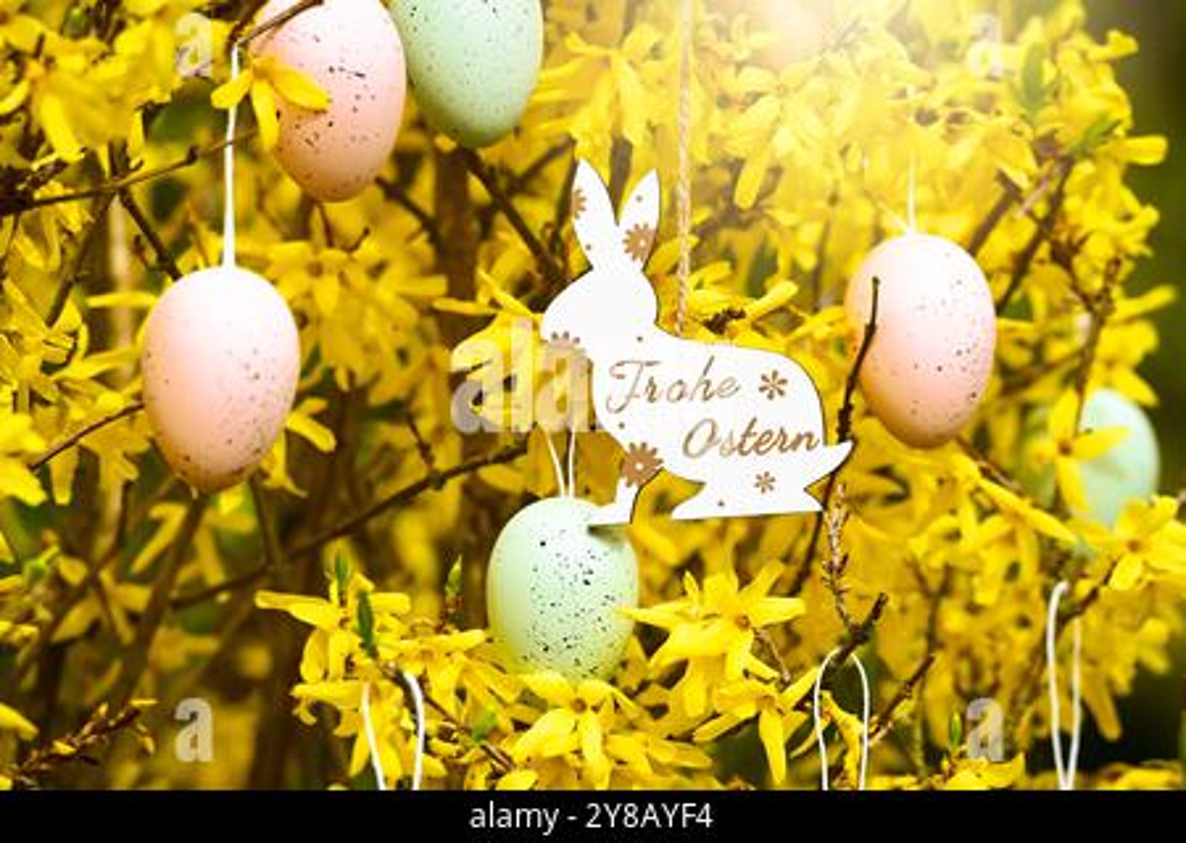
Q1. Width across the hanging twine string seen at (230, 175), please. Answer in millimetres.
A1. 2 millimetres

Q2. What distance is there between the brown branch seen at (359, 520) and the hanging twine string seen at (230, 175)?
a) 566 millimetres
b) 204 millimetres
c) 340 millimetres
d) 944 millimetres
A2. b) 204 millimetres

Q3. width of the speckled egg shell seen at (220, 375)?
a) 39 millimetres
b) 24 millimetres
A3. a) 39 millimetres

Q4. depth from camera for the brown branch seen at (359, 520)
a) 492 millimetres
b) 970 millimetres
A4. b) 970 millimetres

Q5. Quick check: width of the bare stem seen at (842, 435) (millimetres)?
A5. 4 millimetres

